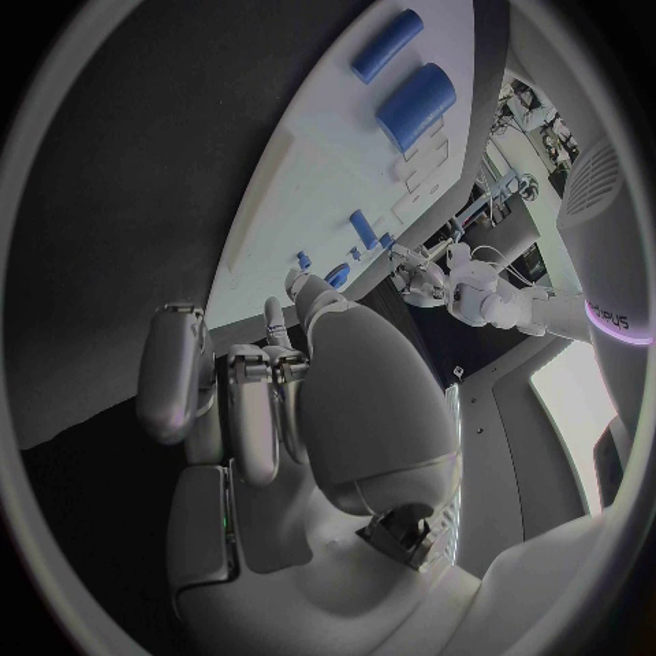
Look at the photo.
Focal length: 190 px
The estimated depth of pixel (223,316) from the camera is 21 centimetres.
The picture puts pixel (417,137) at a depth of 10 centimetres.
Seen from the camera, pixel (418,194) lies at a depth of 24 centimetres.
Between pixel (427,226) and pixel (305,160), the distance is 53 centimetres.
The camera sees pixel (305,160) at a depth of 10 centimetres.
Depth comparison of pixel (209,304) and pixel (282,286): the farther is pixel (282,286).
